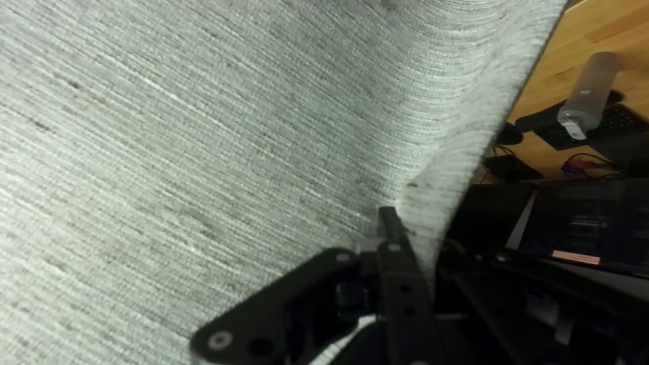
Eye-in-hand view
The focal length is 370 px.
**In the real world, how long is the pale bottle (cm)? Number only.**
24.5

**Could you work out the distance between the black keyboard @ x=619, y=122 and the wooden table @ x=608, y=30 (cm)? Number only.**
41.7

**Tell me: the pale bottle or the black keyboard, which is nearer the camera?**
pale bottle

